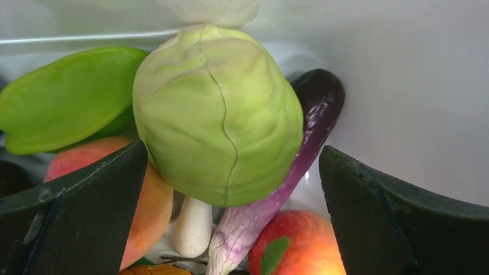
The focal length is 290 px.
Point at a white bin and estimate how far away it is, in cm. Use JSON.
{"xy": [408, 21], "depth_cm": 12.1}
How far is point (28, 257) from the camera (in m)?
0.07
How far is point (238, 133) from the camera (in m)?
0.12
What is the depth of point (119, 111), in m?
0.16
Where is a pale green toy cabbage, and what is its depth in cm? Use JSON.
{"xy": [217, 108], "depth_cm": 11.8}
